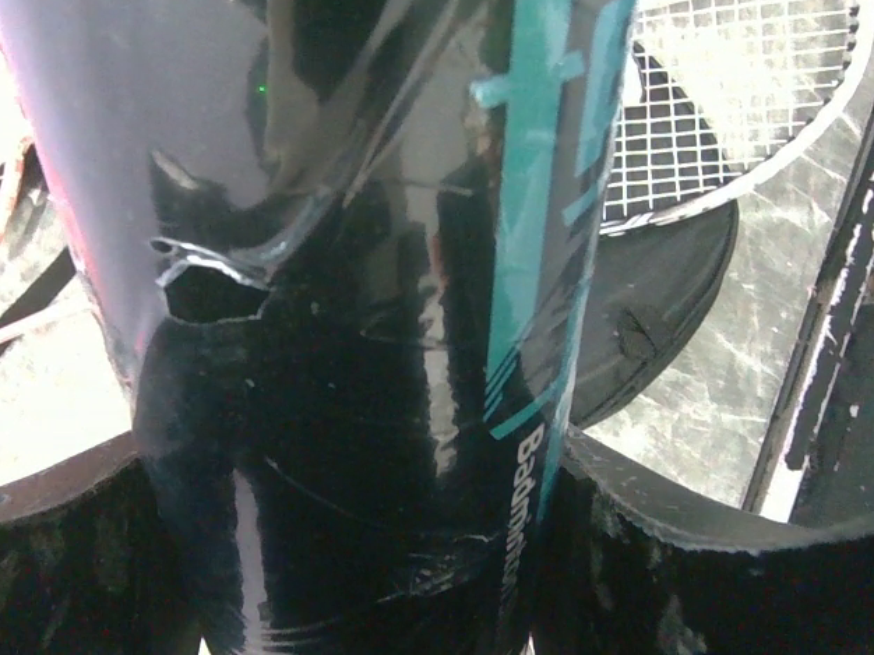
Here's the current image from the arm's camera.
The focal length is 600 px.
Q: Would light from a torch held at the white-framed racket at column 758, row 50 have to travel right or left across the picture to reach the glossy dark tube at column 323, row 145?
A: Left.
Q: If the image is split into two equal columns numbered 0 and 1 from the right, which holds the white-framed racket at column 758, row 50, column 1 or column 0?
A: Column 0.
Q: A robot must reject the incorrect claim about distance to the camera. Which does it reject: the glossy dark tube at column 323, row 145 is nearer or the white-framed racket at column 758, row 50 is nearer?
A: The white-framed racket is nearer.
